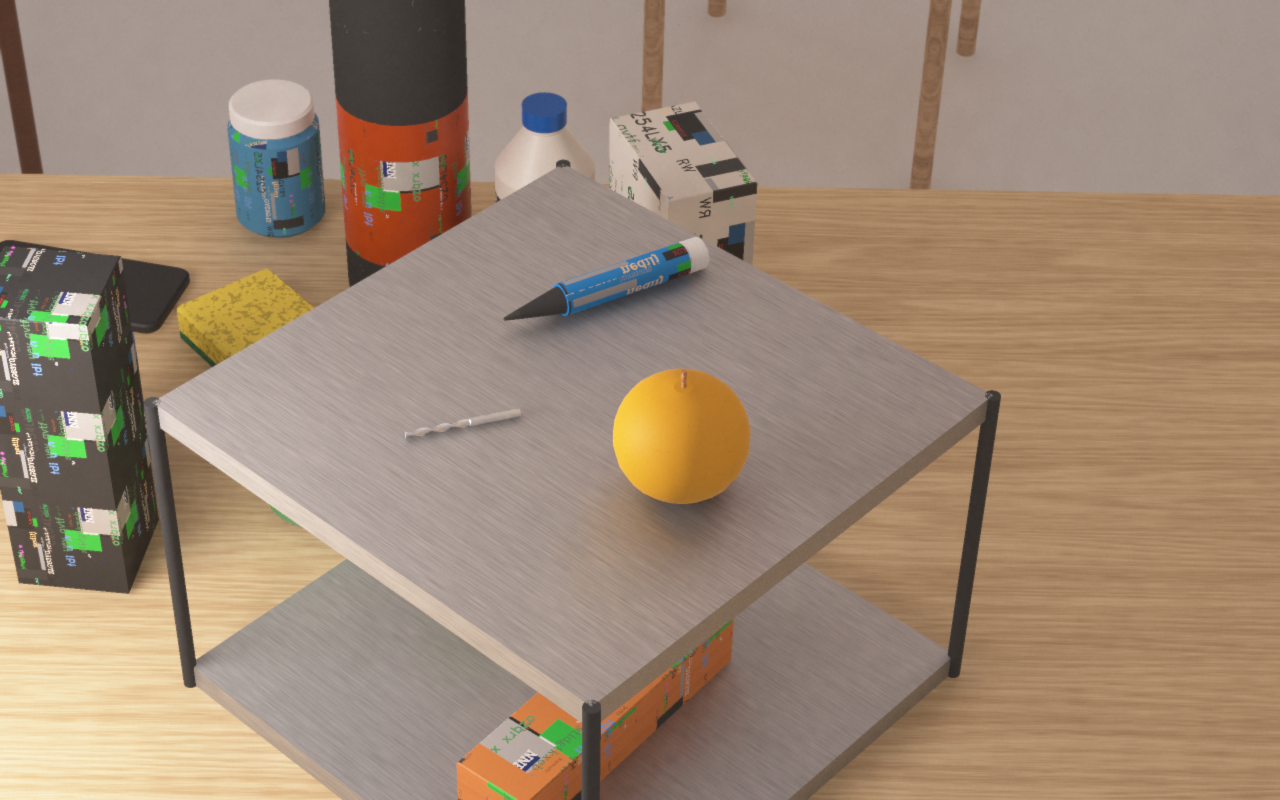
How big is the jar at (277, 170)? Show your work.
Real span ≈ 11.1 cm
Opposite edges: (268, 80), (284, 237)
Span in pixels = √((284 - 268)² + (237 - 80)²) = 158 px
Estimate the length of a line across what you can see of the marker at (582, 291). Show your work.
Real span ≈ 12.5 cm
Opposite edges: (504, 319), (707, 249)
Span in pixels = √((707 - 504)² + (319 - 249)²) = 215 px
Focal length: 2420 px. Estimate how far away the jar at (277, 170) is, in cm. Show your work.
Distance = focal length × real span / span in pixels = 2420 × 11.1 / 158 = 170.0 cm
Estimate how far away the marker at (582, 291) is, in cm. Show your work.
Distance = focal length × real span / span in pixels = 2420 × 12.5 / 215 = 140.7 cm
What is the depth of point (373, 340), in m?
1.31
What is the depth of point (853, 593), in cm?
144.8
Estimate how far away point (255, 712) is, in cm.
136.4
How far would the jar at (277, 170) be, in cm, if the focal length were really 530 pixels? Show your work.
Distance = focal length × real span / span in pixels = 530 × 11.1 / 158 = 37.2 cm
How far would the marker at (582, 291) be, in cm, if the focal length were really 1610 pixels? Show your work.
Distance = focal length × real span / span in pixels = 1610 × 12.5 / 215 = 93.6 cm
